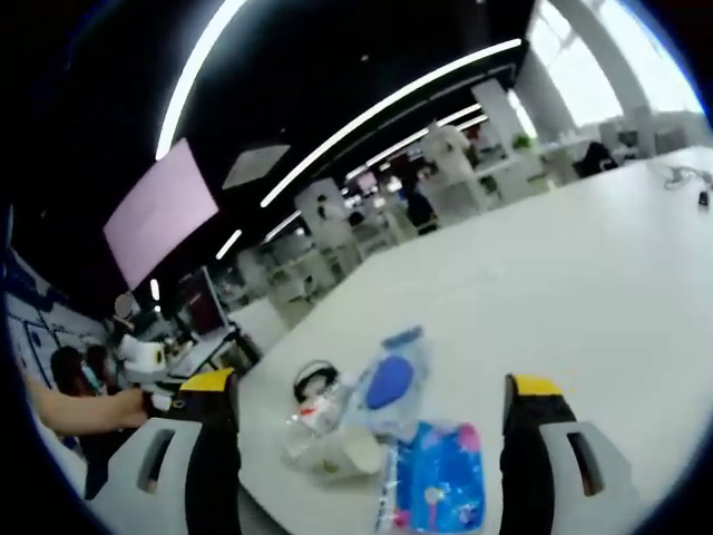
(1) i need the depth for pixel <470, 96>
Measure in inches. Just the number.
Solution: 159.9
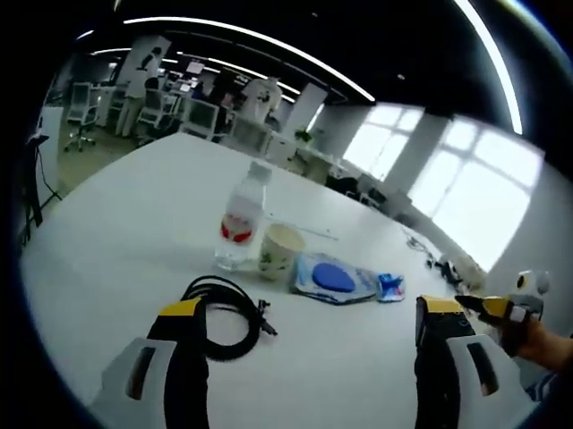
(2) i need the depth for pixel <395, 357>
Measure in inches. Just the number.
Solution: 10.4
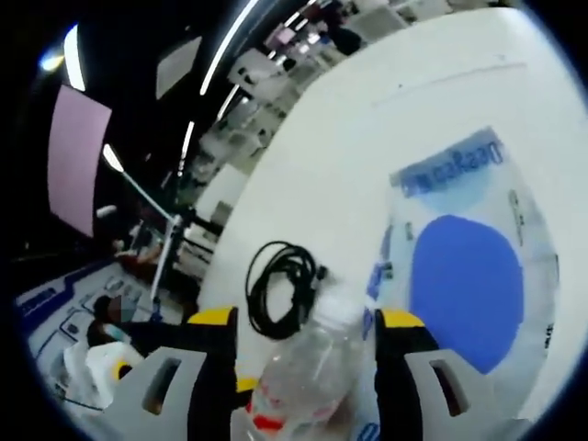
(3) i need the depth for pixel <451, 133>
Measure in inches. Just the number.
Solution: 5.2
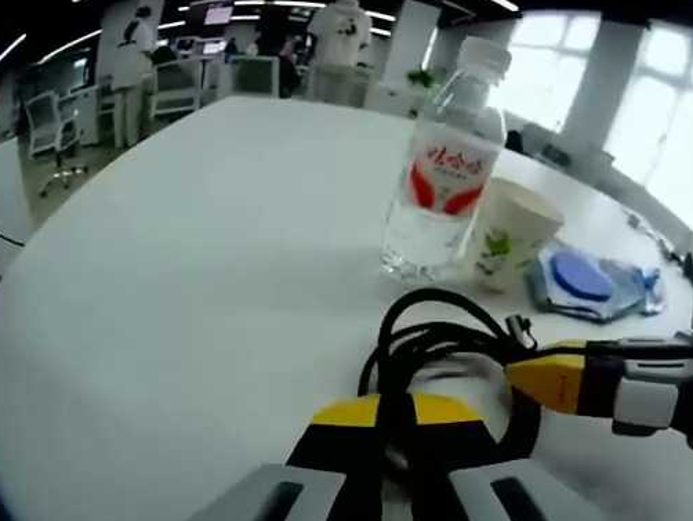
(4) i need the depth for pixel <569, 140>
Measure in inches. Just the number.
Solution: 87.1
